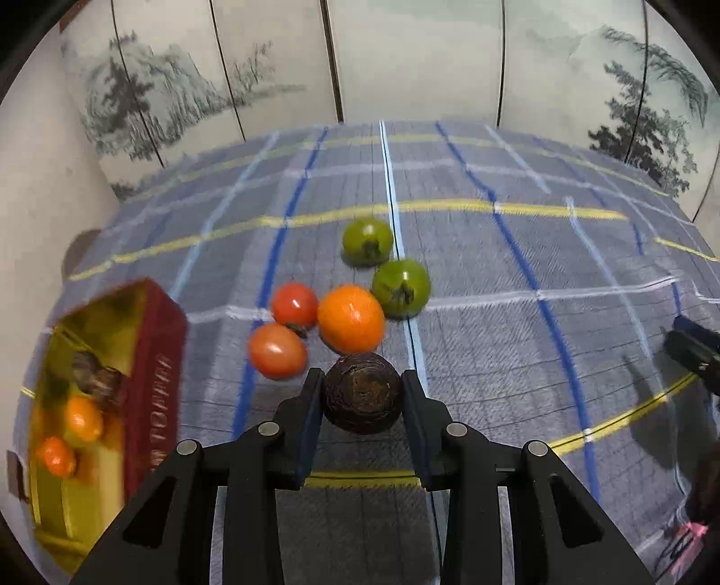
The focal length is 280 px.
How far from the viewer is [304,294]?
0.166 m

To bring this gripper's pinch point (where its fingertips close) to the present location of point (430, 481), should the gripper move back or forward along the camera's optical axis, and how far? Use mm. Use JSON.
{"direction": "back", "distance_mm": 68}

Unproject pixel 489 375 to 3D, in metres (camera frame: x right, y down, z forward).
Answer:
(0.076, 0.042, 0.147)

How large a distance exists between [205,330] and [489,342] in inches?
7.86

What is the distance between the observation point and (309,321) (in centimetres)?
16.7

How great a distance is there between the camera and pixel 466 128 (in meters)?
0.413

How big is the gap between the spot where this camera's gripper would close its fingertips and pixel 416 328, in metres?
0.058

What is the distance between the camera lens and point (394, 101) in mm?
644

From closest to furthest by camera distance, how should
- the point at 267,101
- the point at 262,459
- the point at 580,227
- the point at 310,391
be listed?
the point at 262,459, the point at 310,391, the point at 580,227, the point at 267,101

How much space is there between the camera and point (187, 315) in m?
0.196

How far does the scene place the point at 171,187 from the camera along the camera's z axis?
0.388 metres

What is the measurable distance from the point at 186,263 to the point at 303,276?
0.450 feet

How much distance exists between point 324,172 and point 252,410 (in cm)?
28.8

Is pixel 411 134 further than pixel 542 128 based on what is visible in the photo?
No

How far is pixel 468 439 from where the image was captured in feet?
0.227

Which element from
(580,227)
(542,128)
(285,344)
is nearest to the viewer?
(285,344)

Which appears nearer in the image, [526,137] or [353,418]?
[353,418]

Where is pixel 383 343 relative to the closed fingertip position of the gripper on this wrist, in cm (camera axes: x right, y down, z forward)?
(1.4, -1.1, 3.8)

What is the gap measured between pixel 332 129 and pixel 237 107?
715mm

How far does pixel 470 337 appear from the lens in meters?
0.164

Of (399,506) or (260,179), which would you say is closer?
(399,506)

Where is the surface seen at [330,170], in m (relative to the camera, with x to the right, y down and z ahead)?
(-0.038, -0.169, 0.319)

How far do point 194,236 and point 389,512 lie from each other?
1.034ft

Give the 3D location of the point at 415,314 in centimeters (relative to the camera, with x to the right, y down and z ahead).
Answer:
(3.4, 0.6, 17.1)

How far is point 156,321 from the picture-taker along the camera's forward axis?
148mm

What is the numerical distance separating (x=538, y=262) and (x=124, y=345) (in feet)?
1.019

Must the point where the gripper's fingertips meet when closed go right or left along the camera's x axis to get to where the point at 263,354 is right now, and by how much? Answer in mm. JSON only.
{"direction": "left", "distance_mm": 52}
